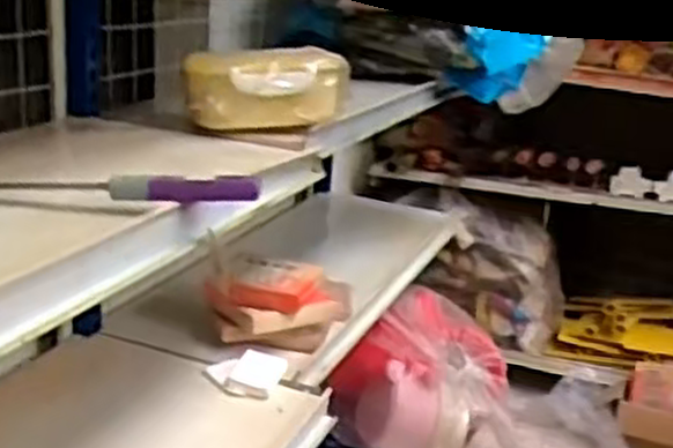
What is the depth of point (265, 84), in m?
1.054
